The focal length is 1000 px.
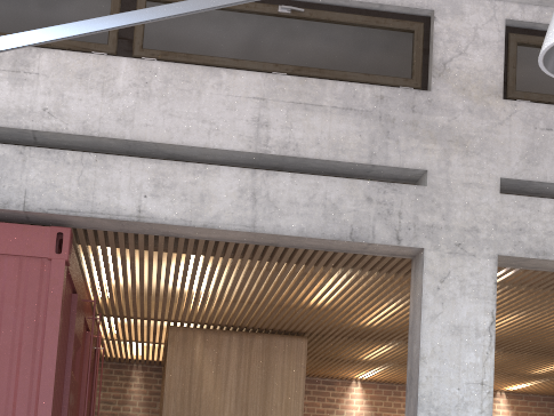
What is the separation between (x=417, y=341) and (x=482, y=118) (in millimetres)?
1663

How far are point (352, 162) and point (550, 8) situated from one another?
1904mm

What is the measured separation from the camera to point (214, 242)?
719 cm

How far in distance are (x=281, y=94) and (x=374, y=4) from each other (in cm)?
97

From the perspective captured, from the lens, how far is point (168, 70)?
7069 millimetres

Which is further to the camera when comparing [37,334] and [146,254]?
[146,254]

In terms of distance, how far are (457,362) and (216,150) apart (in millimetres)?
2198

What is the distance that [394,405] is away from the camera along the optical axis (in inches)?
574

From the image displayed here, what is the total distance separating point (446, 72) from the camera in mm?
7335

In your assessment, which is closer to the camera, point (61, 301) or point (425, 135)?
point (61, 301)

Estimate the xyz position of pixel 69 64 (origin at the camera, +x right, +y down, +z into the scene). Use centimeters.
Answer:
(-141, -95, 699)

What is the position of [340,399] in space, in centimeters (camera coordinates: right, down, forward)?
(94, 280, 1451)

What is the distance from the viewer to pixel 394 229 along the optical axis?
22.9 ft

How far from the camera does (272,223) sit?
6.87 m

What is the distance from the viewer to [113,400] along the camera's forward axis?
14.1 meters

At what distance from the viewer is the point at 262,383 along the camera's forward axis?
34.3 ft

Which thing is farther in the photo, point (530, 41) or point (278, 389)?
point (278, 389)

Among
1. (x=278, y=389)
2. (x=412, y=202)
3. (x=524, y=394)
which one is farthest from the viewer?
(x=524, y=394)

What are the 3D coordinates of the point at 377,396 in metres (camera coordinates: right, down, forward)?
(1.49, 2.76, 14.59)

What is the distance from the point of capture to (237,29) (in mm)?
7329

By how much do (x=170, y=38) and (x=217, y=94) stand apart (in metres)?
0.55

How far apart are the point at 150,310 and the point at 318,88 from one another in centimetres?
369

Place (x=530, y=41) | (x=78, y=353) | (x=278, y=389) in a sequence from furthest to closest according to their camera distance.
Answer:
(x=278, y=389), (x=78, y=353), (x=530, y=41)
